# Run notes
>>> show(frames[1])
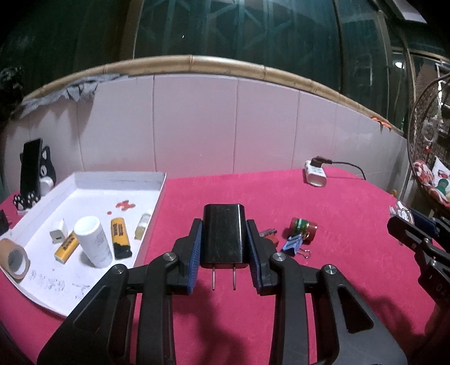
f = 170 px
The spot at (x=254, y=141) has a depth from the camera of 43 cm.
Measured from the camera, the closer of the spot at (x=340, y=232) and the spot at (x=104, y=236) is the spot at (x=104, y=236).
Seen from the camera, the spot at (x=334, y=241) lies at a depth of 22 cm.
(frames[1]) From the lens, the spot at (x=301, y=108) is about 43 cm away.
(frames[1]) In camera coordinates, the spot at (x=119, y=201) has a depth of 29 cm.
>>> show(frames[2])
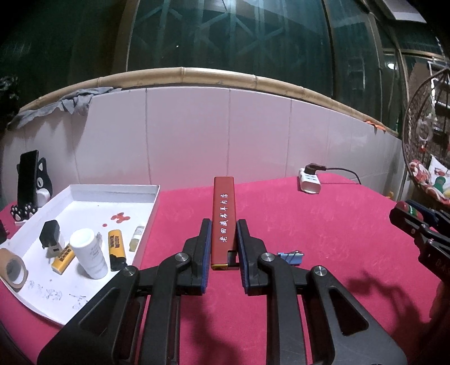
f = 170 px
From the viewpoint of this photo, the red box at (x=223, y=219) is 11 cm away.
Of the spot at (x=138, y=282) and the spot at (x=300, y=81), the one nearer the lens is the spot at (x=138, y=282).
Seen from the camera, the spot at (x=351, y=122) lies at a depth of 56 cm.
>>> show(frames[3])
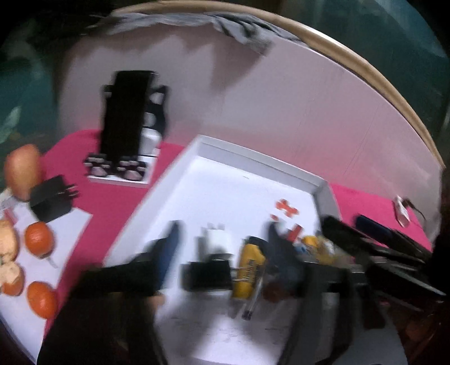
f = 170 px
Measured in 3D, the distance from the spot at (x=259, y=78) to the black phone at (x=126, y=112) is 21 cm.
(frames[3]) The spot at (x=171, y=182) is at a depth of 22 cm.
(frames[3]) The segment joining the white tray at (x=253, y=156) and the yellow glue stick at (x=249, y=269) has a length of 19 cm.
